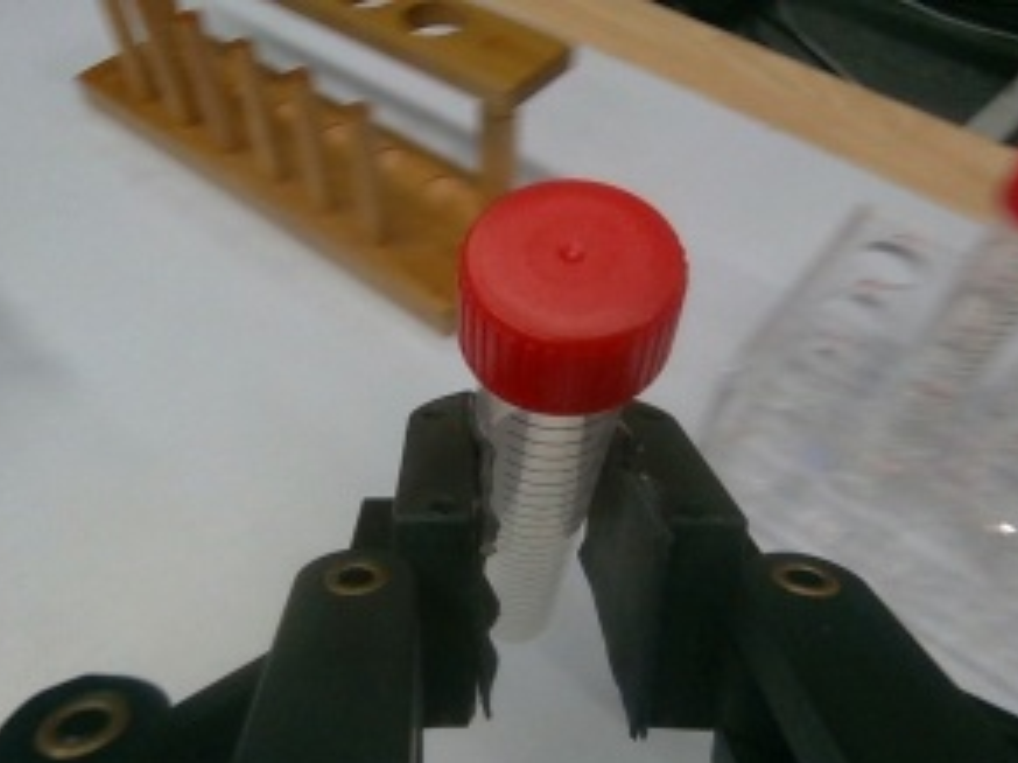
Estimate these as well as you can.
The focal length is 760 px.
[request] Check whether the width of the red cap at pixel (571, 271) is under 0.034 meters.
[reply] yes
